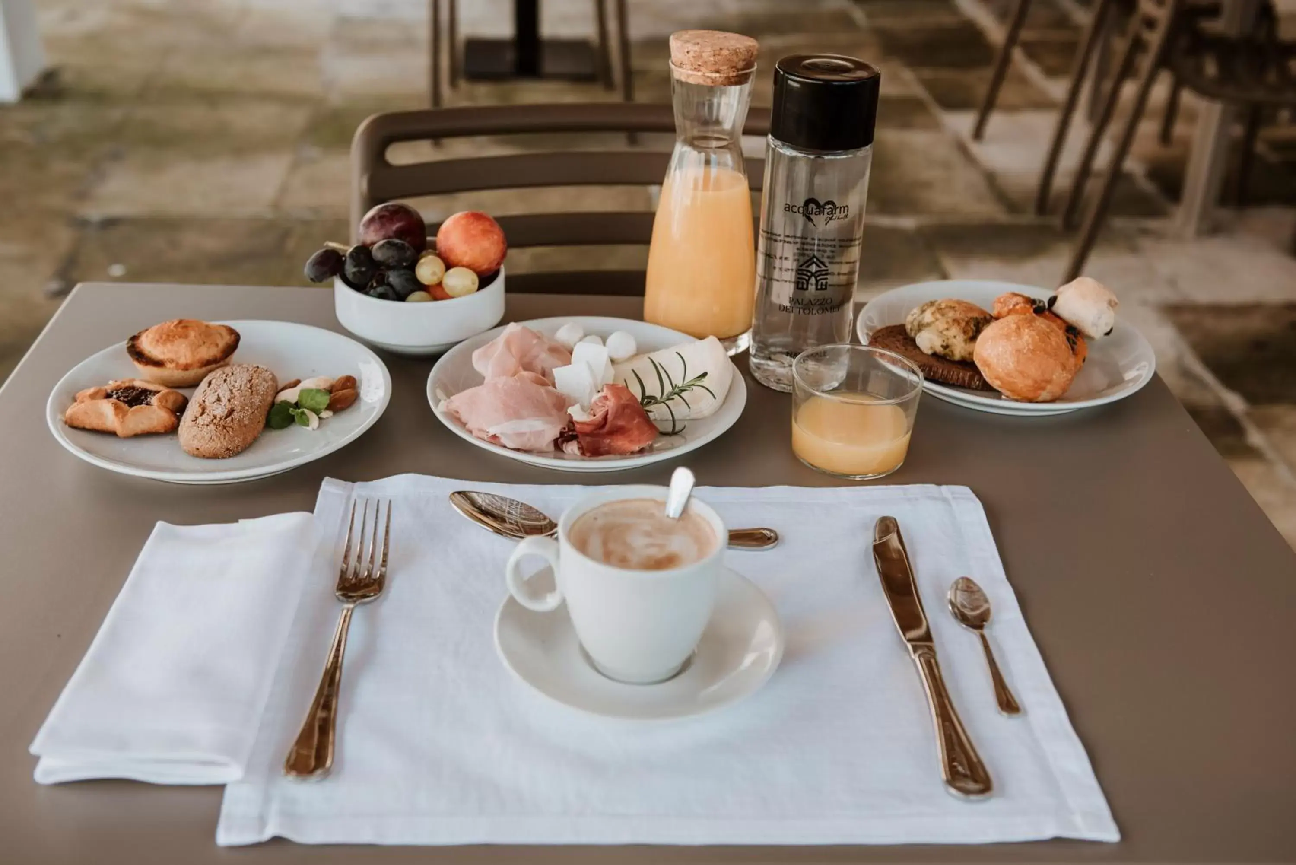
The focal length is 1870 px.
Operator: What distance separates the glass water bottle near (813, 208) from the camera? (in inches) Format: JSON
Robot: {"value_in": 47.9}
Operator: What is the depth value of the white placemat near (696, 767)? (in inches) Format: JSON
Robot: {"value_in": 36.6}
Operator: Checking: how far is the surface at (1261, 612) from my camera right now? (in inches) Format: JSON
Robot: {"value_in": 41.3}
Operator: So how far is the surface at (377, 685) from the glass water bottle near (813, 208)? (in inches) Format: JSON
Robot: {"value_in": 17.5}
Operator: Which one is closer to the lens, the surface at (1081, 737) or the glass carafe of juice near (706, 196), in this image? Format: JSON
Robot: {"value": "surface at (1081, 737)"}
